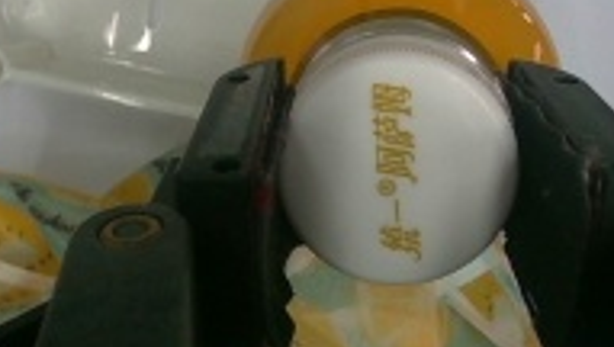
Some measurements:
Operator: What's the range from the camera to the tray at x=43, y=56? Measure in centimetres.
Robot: About 28.2cm from the camera.
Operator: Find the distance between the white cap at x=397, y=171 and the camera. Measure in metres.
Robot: I'd estimate 0.091m.
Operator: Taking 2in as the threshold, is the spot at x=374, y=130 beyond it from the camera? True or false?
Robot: True.
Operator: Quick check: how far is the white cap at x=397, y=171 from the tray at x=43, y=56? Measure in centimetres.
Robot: That's roughly 23.0cm.
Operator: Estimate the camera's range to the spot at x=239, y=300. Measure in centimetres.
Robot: 8.2cm.
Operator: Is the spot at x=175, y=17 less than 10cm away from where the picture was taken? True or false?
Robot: False.
